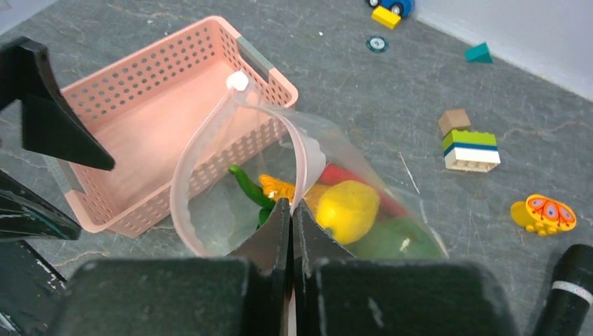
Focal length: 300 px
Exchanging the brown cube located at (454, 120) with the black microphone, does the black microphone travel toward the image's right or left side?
left
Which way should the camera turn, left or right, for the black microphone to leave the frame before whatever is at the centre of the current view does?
left
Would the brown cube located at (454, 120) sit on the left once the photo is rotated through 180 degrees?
yes
